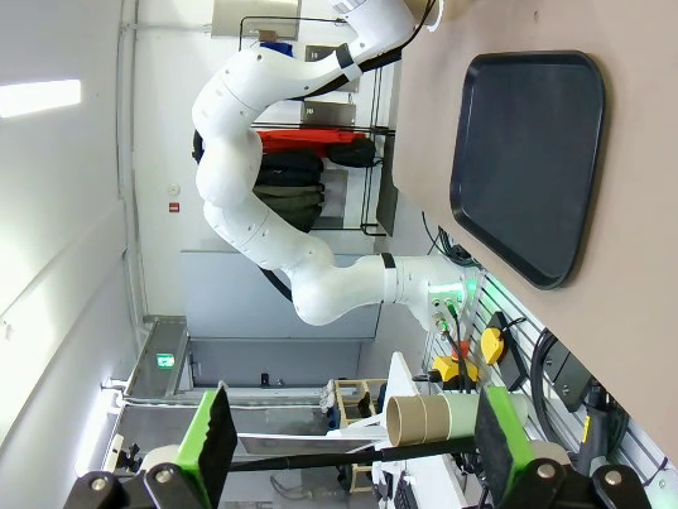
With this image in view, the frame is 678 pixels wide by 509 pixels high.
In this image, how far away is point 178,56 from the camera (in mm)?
3826

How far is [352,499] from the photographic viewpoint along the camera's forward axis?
3.239 m

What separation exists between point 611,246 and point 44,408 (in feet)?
11.378

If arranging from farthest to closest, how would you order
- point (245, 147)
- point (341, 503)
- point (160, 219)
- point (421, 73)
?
point (160, 219) → point (341, 503) → point (421, 73) → point (245, 147)

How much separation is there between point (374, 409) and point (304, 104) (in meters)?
2.815

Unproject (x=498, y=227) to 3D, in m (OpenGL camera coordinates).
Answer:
(0.220, 0.038, -0.605)

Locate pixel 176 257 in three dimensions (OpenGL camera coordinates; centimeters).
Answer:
(-173.7, -1.7, -466.5)

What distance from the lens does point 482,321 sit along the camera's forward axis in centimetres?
92.4

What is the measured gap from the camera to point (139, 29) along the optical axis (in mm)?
3659

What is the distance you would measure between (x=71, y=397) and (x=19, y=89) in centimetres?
235.8

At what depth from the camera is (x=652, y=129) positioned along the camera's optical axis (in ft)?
1.034

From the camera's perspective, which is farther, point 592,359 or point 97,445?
point 97,445

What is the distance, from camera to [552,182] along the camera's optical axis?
1.548 ft

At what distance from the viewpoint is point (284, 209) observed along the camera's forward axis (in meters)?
4.216

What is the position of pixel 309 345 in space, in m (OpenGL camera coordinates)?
(-0.352, -1.096, -5.428)

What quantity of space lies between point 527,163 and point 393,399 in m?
0.445

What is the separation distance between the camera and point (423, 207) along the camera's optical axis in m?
0.911

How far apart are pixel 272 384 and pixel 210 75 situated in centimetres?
366.8

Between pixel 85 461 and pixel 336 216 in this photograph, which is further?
pixel 336 216

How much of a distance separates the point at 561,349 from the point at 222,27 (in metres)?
4.118

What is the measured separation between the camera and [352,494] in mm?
3271

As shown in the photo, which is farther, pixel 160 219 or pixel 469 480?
pixel 160 219

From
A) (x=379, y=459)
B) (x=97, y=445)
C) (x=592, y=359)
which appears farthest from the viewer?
(x=97, y=445)
